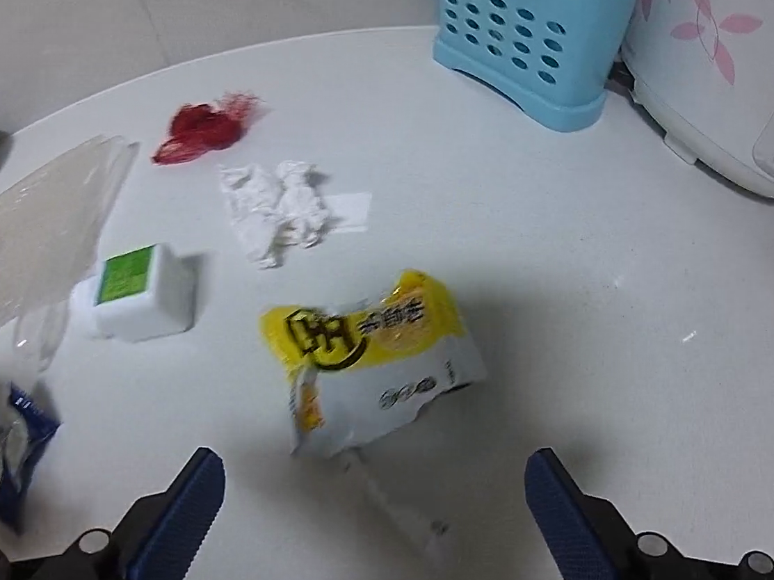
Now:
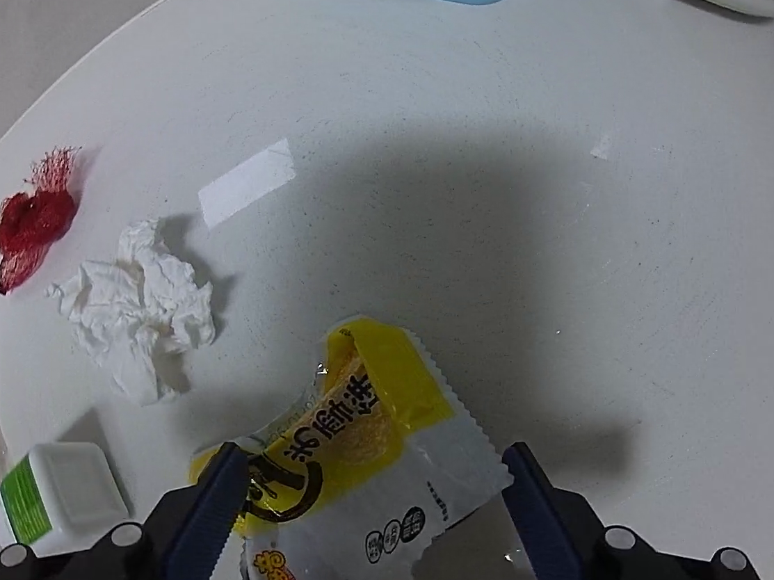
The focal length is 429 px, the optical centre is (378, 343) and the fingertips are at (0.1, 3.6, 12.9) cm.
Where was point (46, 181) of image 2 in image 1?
[229, 109]
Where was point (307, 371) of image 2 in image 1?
[371, 287]
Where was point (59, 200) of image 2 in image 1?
[232, 125]
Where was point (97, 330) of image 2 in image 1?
[240, 204]
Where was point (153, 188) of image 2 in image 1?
[304, 151]
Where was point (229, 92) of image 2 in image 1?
[376, 119]
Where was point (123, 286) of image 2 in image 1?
[271, 189]
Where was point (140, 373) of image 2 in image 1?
[263, 236]
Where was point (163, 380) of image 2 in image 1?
[272, 251]
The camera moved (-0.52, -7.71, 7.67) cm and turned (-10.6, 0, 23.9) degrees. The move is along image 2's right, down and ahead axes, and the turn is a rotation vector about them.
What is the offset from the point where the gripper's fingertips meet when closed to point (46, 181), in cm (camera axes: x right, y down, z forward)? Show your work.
Same point in image 1: (229, 109)
Lens distortion: too large to triangulate
Estimated depth ≈ 16.9 cm
Right of the camera ≈ -18.1 cm
Down from the camera ≈ -8.8 cm
Offset = (right, down, depth) − fingertips = (-18.1, -8.8, 16.9) − (0.1, 3.6, 12.9) = (-18.2, -12.4, 4.0) cm
Between the fingers? no
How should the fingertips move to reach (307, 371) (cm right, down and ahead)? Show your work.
Same point in image 1: (371, 287)
Lens distortion: small
Without the rotation = (371, 287) rotated by (10.6, 0, -23.9) degrees = (331, 214)
Shift in y = 214 − 371 = -157 px
Pixels from centre = 214 − 343 = -129 px
Depth = (focal length × move down − pixels from centre × move ahead) / shift = (429 × (-7.71) − (-129) × 7.67) / (-157) = (-3307.59 − (-989.43)) / (-157) = -2318.16 / (-157) = 14.8 cm
Right of the camera = (x − centre x) × depth / focal length = (307 − 378) × 14.8 / 429 = -2.4 cm
Down from the camera = (y − centre y) × depth / focal length = (371 − 343) × 14.8 / 429 = 1.0 cm
Offset = (right, down, depth) − fingertips = (-2.4, 1.0, 14.8) − (0.1, 3.6, 12.9) = (-2.5, -2.6, 1.9) cm
Between the fingers? no
